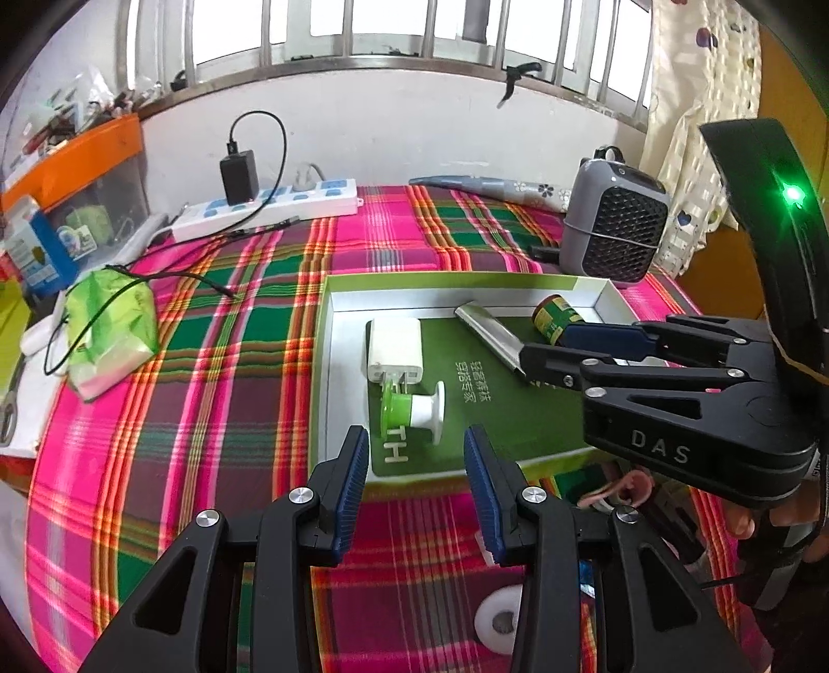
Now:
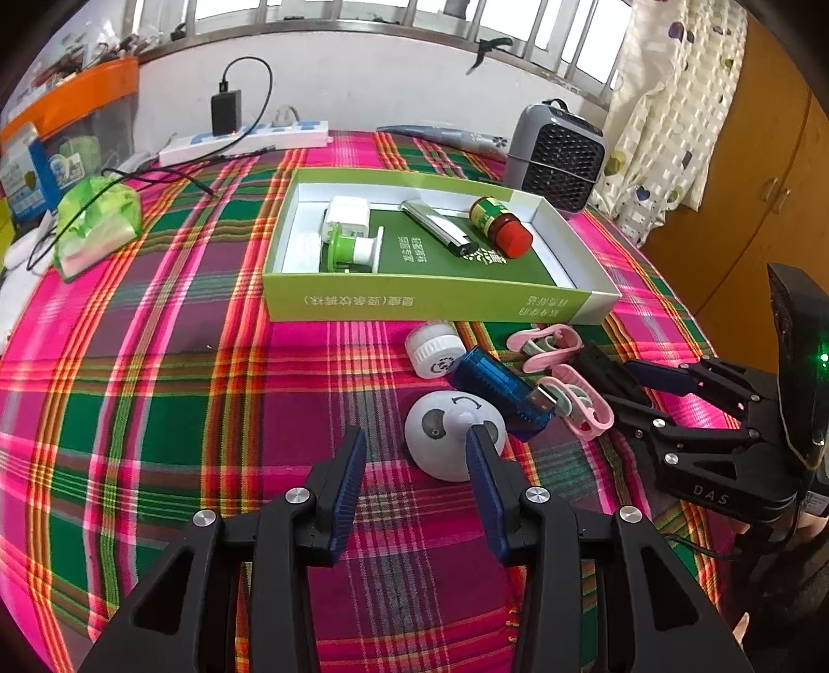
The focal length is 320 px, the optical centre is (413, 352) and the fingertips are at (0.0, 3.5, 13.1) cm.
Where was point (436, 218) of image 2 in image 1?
[495, 324]
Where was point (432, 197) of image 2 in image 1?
[488, 296]
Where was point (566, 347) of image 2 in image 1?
[636, 499]
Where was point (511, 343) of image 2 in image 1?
[582, 503]
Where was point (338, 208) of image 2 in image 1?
[383, 335]
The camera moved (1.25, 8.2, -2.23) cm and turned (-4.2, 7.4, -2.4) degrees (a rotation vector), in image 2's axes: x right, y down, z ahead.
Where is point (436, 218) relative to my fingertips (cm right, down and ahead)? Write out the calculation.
In image 1: (495, 324)
Lens distortion: too large to triangulate
Estimated depth: about 24.7 cm
Right of the camera: about 1.9 cm
Down from the camera: about -11.1 cm
Offset = (right, down, depth) - fingertips = (1.9, -11.1, 24.7) - (0.0, 3.5, 13.1) = (1.9, -14.6, 11.6) cm
Between the fingers? no
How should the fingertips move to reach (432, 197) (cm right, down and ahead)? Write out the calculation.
In image 1: (488, 296)
Lens distortion: too large to triangulate
Estimated depth: about 26.8 cm
Right of the camera: about 1.7 cm
Down from the camera: about -14.2 cm
Offset = (right, down, depth) - fingertips = (1.7, -14.2, 26.8) - (0.0, 3.5, 13.1) = (1.7, -17.7, 13.7) cm
Between the fingers? no
